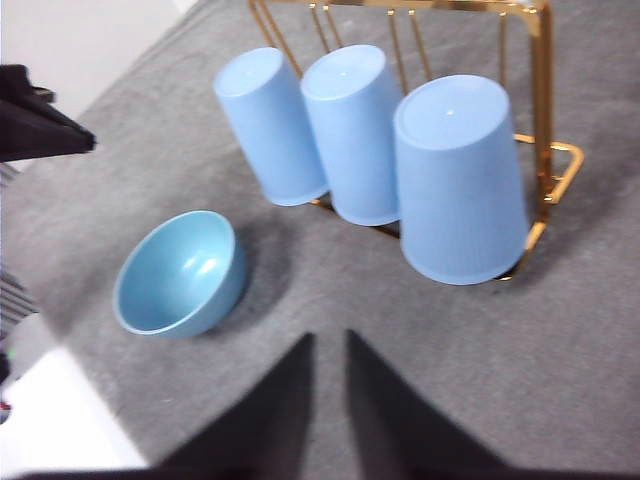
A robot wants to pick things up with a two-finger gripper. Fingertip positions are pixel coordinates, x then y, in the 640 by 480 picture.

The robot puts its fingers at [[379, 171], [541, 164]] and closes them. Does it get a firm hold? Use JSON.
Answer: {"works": true}

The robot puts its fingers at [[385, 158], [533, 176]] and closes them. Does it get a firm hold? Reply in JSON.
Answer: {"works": true}

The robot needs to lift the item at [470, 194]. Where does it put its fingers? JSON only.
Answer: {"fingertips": [[390, 148], [527, 178]]}

